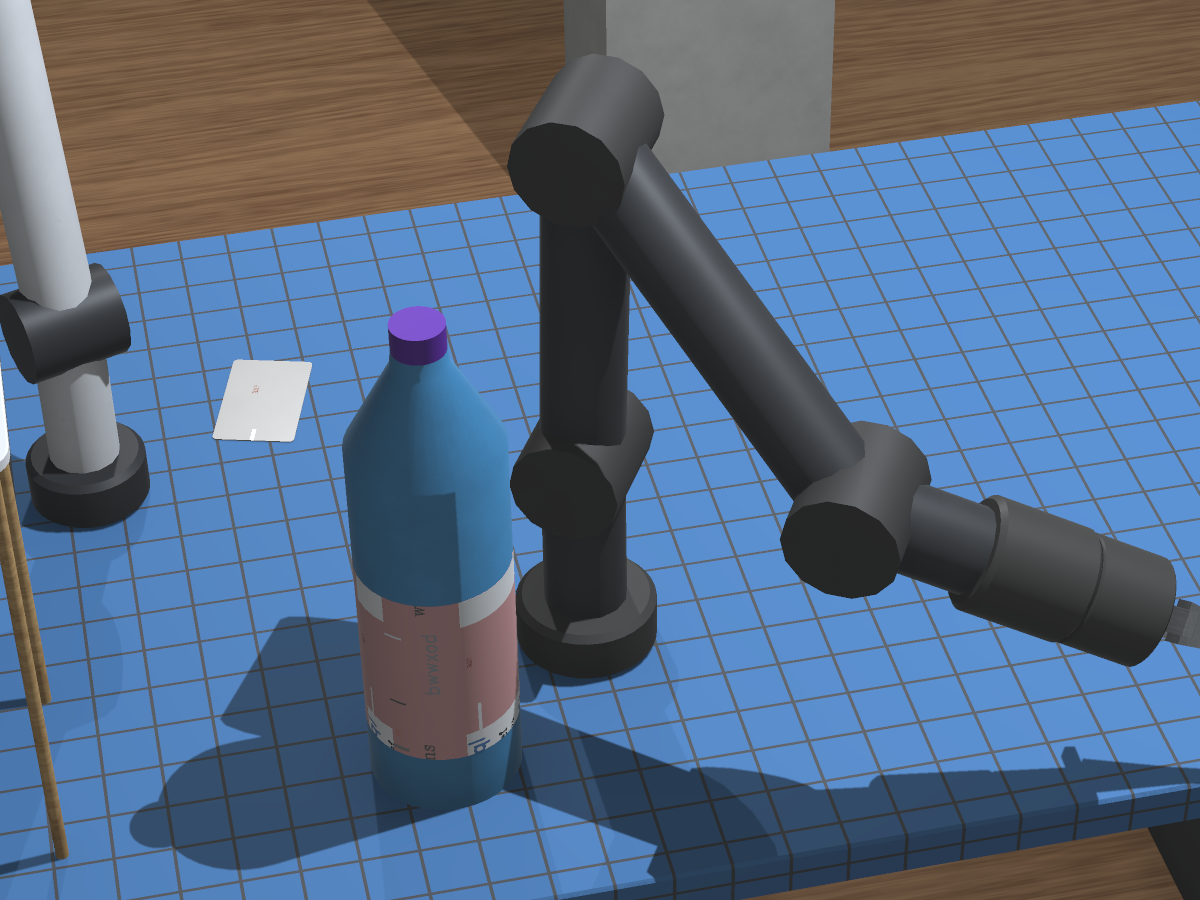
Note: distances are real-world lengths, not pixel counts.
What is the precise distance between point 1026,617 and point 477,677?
301mm

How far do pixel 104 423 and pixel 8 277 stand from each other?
282 millimetres

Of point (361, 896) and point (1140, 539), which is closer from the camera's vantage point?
point (361, 896)

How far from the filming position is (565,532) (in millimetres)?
1718

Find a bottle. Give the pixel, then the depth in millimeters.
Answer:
(433, 575), 1590 millimeters

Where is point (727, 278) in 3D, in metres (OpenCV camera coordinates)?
(0.067, -0.090, 1.567)

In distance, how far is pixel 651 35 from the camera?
310.3cm

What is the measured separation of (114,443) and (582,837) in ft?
1.393

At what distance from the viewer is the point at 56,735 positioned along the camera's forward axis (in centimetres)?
175.3

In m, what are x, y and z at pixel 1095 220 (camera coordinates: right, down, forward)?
(0.354, -0.164, 2.144)

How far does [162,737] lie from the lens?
1.750 metres

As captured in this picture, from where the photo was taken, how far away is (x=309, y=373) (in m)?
2.018

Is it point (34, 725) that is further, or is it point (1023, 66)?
point (1023, 66)

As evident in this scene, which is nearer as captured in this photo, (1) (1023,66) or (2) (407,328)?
(2) (407,328)

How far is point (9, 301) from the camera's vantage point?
5.938 ft

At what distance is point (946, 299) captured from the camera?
81.61 inches

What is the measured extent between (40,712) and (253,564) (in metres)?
0.283

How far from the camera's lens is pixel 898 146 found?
2.223 meters
